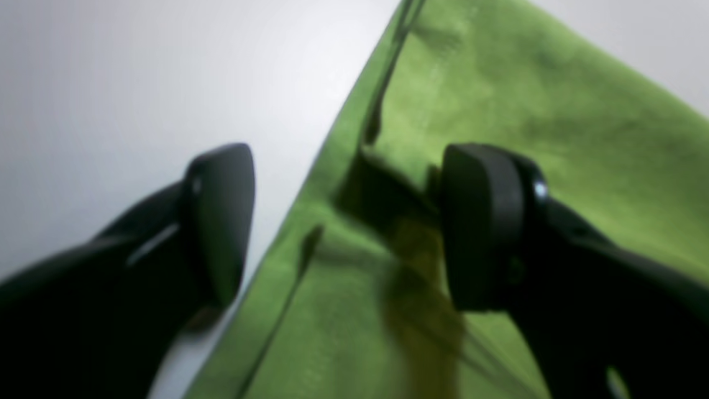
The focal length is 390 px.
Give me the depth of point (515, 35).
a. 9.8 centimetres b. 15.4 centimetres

b

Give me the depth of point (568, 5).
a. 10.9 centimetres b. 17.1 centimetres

b

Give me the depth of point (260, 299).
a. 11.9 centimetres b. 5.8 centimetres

a

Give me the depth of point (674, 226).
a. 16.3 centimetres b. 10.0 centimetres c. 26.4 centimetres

a

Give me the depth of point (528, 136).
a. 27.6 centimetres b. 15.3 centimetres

b

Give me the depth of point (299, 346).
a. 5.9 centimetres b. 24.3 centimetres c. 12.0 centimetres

c

